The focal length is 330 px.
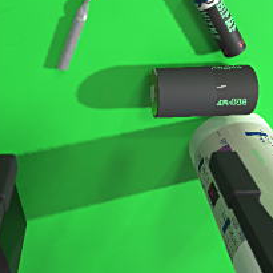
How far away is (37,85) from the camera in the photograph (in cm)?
22.3

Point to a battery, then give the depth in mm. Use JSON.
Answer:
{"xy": [204, 91], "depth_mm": 207}

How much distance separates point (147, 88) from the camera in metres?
0.236

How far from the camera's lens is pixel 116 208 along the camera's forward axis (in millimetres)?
309

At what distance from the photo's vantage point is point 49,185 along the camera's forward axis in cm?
28.3

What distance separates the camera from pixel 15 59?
0.209 metres

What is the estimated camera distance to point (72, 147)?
10.24 inches
